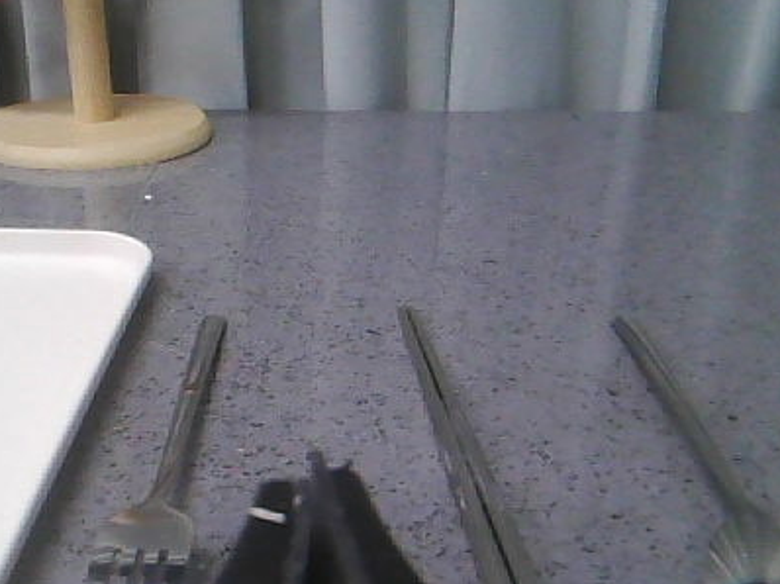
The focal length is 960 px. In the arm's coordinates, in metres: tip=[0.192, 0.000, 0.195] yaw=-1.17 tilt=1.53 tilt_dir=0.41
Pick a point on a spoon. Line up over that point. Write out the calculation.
Spoon: at (753, 528)
Spot straight below the gripper: below the picture
Error right in the picture ≈ 0.111 m
Error up in the picture ≈ 0.119 m
Picture right, in the arm's axes = (cos(yaw), sin(yaw)) = (cos(-1.17), sin(-1.17)) = (0.390, -0.921)
Picture up, in the arm's axes = (-sin(yaw), cos(yaw)) = (0.921, 0.390)
Move = error right × picture right + error up × picture up = 0.111 × (0.390, -0.921) + 0.119 × (0.921, 0.390) = (0.153, -0.056) m
Target = tip + move = (0.192, 0.000) + (0.153, -0.056) = (0.345, -0.056) m
Distance to move = √(0.153² + (-0.056)²) = 0.163 m
Lined up before moving (within 0.02 m)? 0.163 ≥ 0.02, so no
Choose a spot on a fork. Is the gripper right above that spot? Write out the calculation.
Fork: at (157, 528)
Spot straight below the gripper: below the picture
Error right in the picture ≈ -0.043 m
Error up in the picture ≈ 0.103 m
Picture right, in the arm's axes = (cos(yaw), sin(yaw)) = (cos(-1.17), sin(-1.17)) = (0.390, -0.921)
Picture up, in the arm's axes = (-sin(yaw), cos(yaw)) = (0.921, 0.390)
Move = error right × picture right + error up × picture up = -0.043 × (0.390, -0.921) + 0.103 × (0.921, 0.390) = (0.078, 0.080) m
Target = tip + move = (0.192, 0.000) + (0.078, 0.080) = (0.270, 0.080) m
Distance to move = √(0.078² + 0.080²) = 0.112 m
Lined up (within 0.02 m)? 0.112 ≥ 0.02, so no
